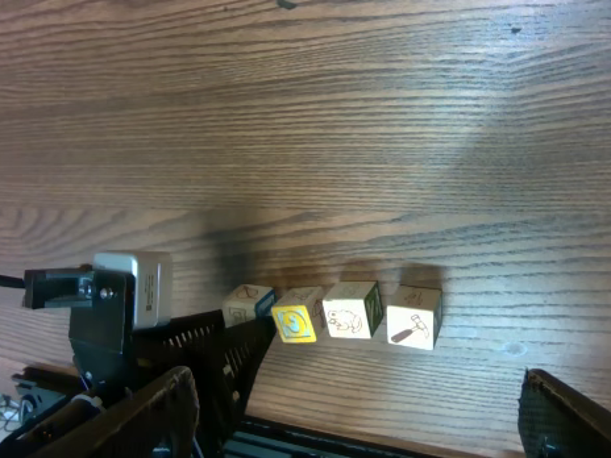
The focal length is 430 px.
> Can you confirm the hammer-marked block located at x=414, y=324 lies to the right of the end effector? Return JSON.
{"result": true}
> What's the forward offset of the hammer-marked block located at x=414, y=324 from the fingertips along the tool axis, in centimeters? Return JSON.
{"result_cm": 15.1}
